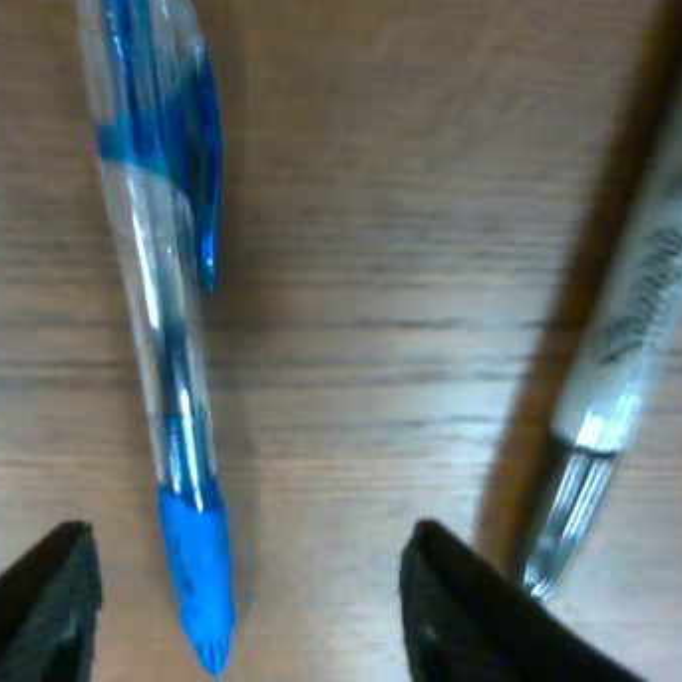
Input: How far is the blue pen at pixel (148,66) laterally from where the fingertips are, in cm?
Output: Left by 1.3 centimetres.
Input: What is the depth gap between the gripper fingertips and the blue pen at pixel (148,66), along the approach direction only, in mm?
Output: 14 millimetres.
